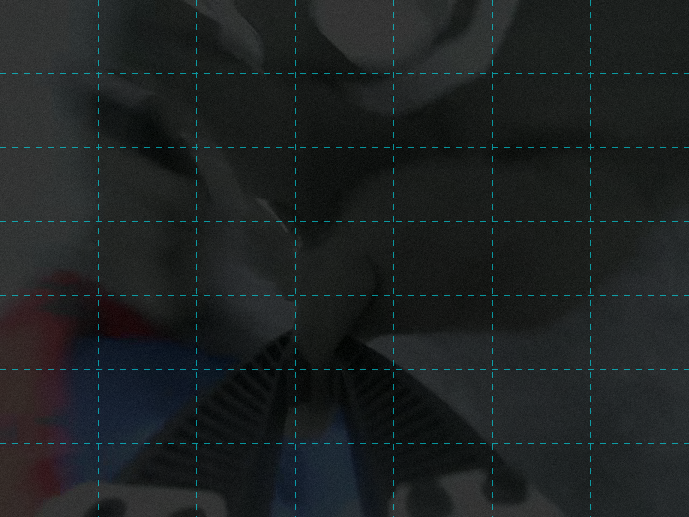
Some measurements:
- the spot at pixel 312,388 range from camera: 12.2 cm.
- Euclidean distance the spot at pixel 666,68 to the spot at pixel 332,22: 11.5 cm.
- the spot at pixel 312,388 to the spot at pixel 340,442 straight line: 7.8 cm.
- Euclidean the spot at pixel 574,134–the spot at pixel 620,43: 3.0 cm.
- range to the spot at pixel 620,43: 15.3 cm.
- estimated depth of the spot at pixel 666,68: 15.2 cm.
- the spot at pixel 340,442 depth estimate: 18.9 cm.
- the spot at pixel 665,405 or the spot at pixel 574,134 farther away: The spot at pixel 665,405.
